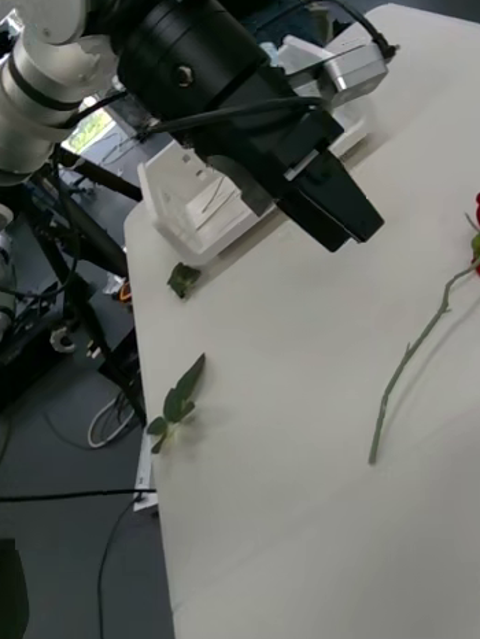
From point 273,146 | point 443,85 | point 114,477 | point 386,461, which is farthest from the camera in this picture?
point 114,477

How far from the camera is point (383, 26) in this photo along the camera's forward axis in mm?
997

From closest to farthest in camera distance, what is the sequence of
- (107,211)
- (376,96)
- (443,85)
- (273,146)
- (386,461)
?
(273,146) → (386,461) → (443,85) → (376,96) → (107,211)

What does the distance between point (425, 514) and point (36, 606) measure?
173.1cm

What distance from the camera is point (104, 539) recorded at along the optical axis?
1759 mm

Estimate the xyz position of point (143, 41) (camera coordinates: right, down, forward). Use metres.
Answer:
(-0.061, -0.176, 0.332)

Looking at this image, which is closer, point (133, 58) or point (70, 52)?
point (133, 58)

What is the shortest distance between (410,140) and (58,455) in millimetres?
1919

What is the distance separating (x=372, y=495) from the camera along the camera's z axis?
1.567 feet

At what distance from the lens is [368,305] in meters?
0.610

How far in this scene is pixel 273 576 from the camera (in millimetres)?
491

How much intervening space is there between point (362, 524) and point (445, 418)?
0.380ft

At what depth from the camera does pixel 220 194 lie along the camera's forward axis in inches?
38.35

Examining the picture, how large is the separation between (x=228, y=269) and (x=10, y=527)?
177.4 centimetres

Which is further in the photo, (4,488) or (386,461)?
(4,488)

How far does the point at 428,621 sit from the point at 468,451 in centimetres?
13.1

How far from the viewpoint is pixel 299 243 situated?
0.757m

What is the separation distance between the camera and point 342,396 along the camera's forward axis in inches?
22.01

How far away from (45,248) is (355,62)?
1.193 metres

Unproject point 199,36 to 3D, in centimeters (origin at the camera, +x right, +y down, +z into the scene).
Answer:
(-2.5, -17.9, 32.9)

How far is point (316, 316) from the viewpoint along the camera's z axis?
2.137 feet

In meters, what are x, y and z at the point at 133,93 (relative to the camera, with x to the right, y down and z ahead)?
(-0.072, -0.154, 0.360)

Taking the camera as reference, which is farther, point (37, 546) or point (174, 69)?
point (37, 546)
